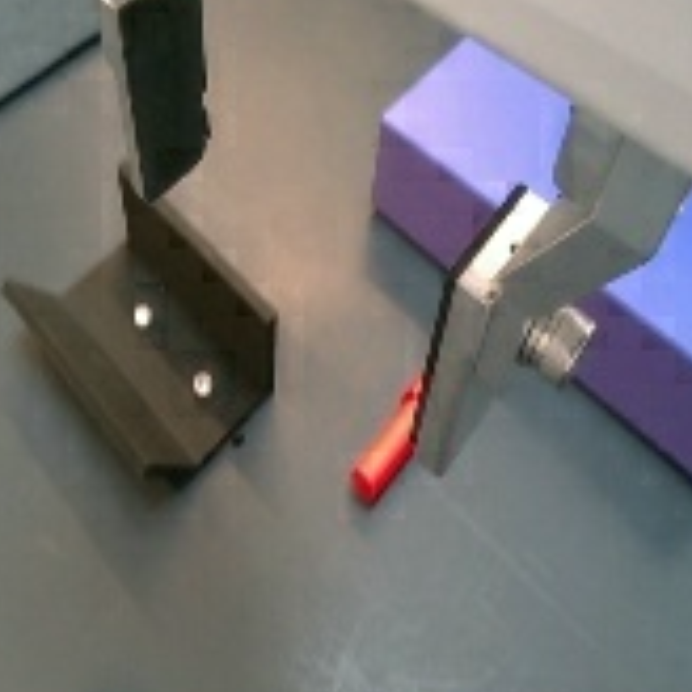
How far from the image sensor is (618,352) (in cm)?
35.1

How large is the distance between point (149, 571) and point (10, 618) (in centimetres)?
6.6

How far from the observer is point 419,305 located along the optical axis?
396 millimetres

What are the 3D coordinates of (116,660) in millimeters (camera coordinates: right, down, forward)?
(-103, 106, 278)

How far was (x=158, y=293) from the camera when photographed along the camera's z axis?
37.2cm

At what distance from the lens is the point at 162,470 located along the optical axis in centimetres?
29.9

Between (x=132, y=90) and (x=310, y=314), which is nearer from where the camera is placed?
(x=132, y=90)

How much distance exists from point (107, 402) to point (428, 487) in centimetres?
16.2

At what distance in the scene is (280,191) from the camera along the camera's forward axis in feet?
1.42

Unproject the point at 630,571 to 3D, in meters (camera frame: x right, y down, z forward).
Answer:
(0.136, 0.082, 0.329)

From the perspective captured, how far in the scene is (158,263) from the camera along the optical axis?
0.37m

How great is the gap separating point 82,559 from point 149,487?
0.04 m

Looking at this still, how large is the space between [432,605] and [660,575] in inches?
4.40

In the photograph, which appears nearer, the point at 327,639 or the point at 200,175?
the point at 327,639

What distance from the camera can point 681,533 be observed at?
13.50 inches

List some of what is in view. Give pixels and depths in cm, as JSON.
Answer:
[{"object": "peg", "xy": [390, 440], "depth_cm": 32.9}]

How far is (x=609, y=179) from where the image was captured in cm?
9.2
